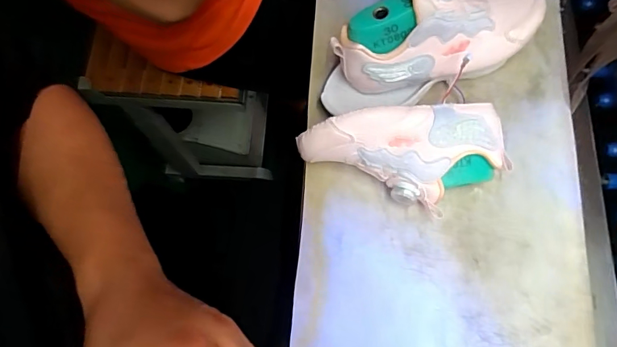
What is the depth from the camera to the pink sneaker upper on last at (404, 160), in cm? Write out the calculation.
Opposite edges: (301, 156), (504, 144)
True size across the view ≈ 18.8 cm
Size in the image = √((504 − 301)² + (156 − 144)²) = 203 px
Focal length ≈ 430 px
Depth = focal length × true size / size in the image = 430 × 18.8 / 203 = 39.8 cm
